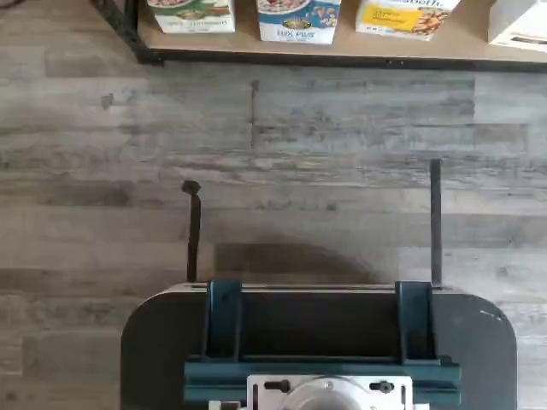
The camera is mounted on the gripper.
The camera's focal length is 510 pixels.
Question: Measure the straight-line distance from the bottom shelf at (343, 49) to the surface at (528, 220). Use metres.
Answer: Around 0.472 m.

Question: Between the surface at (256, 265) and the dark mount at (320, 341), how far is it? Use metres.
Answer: Around 0.345 m.

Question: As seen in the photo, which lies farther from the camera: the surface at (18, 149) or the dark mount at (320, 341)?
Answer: The surface at (18, 149).

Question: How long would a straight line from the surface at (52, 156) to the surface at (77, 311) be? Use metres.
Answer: Around 0.302 m.

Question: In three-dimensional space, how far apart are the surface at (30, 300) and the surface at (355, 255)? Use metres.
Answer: Around 0.631 m.

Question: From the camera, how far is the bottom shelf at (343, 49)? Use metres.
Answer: Around 0.916 m.

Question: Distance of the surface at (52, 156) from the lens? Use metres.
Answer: Around 1.002 m.

